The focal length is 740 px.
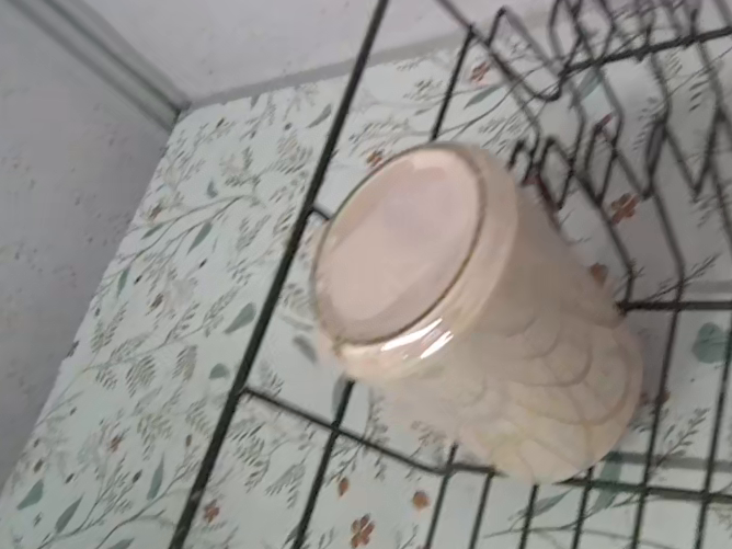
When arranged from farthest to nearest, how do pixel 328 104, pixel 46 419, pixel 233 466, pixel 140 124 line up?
pixel 140 124
pixel 46 419
pixel 328 104
pixel 233 466

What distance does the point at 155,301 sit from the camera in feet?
2.120

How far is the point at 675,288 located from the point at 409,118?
0.262 meters

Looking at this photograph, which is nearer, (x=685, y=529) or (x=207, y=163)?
(x=685, y=529)

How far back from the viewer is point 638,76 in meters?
0.415

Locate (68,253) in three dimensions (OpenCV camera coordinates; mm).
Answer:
(-271, -11, 785)

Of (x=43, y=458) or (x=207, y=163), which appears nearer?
(x=43, y=458)

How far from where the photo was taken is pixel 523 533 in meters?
0.322

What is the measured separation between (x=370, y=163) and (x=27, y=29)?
396mm

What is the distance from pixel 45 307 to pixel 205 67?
0.260 m

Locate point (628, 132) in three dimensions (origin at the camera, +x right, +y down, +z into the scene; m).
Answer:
(0.148, -0.073, 0.400)

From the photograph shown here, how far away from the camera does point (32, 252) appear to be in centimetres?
76.1

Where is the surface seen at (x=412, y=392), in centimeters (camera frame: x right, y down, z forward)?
(1.7, 3.7, 24.1)

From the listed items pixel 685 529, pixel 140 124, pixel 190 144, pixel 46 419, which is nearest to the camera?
pixel 685 529

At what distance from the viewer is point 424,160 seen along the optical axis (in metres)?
0.257

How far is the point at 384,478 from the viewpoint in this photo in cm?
39.6

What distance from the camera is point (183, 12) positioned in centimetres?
71.6

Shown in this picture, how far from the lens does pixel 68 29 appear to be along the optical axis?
773mm

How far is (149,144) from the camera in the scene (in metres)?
0.849

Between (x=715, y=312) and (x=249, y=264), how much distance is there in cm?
36.4

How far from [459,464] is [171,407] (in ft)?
0.874

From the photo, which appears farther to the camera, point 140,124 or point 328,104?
point 140,124

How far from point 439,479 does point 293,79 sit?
1.374 feet
